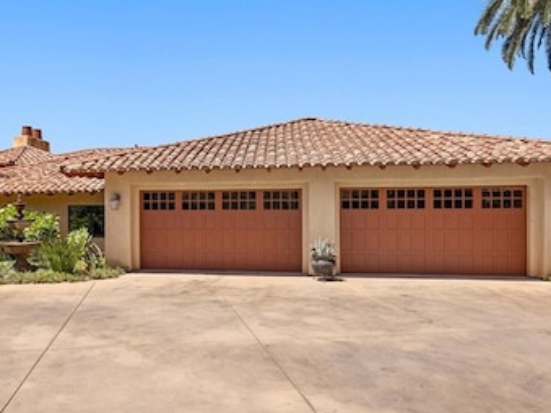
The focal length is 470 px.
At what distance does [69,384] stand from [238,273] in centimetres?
997

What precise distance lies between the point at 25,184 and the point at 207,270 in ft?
31.0

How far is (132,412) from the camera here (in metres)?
4.67

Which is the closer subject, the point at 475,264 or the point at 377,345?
the point at 377,345

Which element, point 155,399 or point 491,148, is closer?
point 155,399

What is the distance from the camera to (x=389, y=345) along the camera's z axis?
7656mm

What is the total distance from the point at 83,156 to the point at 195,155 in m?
12.5

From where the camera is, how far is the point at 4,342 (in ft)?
22.4

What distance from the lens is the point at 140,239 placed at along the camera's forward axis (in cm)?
1559

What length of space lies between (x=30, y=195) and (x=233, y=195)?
370 inches

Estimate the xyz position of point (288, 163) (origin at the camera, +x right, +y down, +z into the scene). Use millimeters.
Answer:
(279, -1252, 14192)

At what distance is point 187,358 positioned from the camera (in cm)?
649

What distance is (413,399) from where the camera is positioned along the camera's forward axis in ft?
18.2

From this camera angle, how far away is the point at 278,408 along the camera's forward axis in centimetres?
502

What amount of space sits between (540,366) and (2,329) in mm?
8209

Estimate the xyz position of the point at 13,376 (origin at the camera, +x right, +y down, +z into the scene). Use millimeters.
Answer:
(-3278, 2136, 5435)

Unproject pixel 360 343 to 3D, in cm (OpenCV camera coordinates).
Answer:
(124, 213, 766)

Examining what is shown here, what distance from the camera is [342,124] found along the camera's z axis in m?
19.2

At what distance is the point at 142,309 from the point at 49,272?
5.44m

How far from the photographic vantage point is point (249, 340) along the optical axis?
7542 millimetres

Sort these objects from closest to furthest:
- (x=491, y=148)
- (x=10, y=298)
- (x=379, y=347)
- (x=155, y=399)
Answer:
(x=155, y=399)
(x=379, y=347)
(x=10, y=298)
(x=491, y=148)

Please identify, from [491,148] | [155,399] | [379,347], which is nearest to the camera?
[155,399]

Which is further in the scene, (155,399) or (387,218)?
(387,218)
